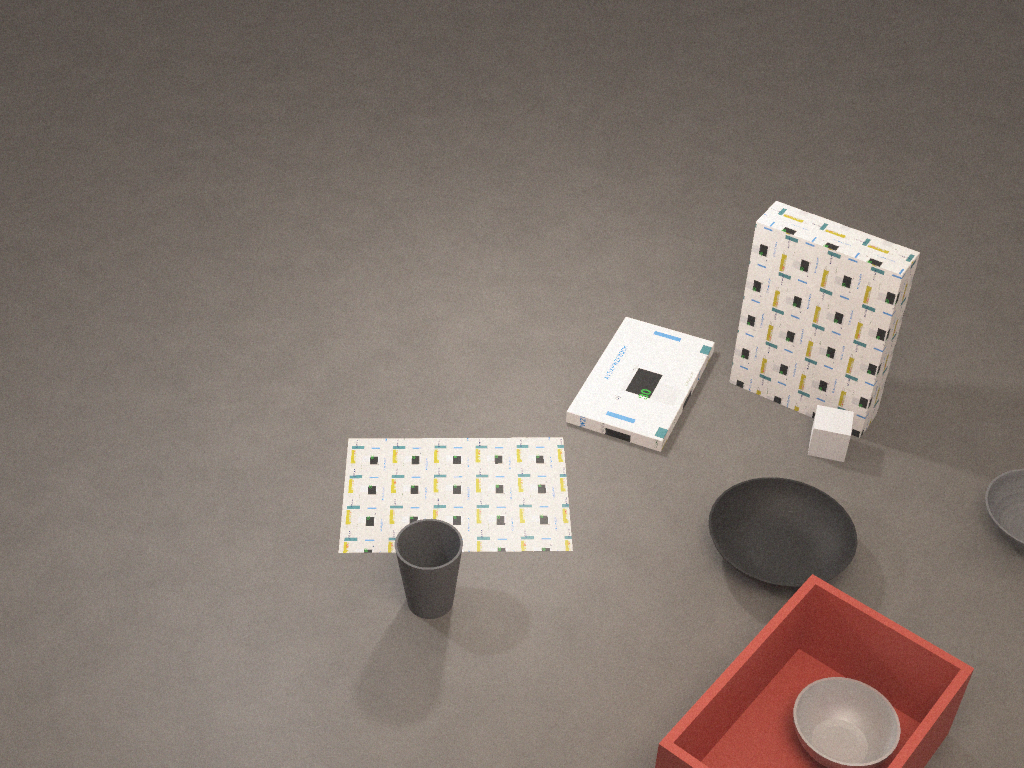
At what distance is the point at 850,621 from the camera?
1.532 meters

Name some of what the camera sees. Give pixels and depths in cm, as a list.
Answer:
- box (641, 383): 194.4 cm
- bowl (782, 532): 175.6 cm

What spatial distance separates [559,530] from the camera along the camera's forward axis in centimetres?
175.5

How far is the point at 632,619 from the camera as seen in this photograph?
1.648 metres

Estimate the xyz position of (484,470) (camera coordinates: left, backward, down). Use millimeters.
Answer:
(37, -1835, 117)

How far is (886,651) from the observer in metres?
1.517

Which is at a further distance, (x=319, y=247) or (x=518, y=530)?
(x=319, y=247)

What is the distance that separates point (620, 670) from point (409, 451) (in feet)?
1.479

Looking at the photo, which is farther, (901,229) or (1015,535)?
(901,229)

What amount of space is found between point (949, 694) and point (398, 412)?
0.841 meters

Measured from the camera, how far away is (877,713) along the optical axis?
59.73 inches

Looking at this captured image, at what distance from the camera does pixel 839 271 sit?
1764mm

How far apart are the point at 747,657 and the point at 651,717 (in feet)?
0.497

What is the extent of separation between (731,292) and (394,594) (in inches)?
31.33

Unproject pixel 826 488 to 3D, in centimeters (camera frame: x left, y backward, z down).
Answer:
(-42.2, -182.3, 14.0)

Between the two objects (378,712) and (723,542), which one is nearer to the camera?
(378,712)

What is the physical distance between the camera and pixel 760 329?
1894 mm

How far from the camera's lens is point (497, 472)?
1.832 meters
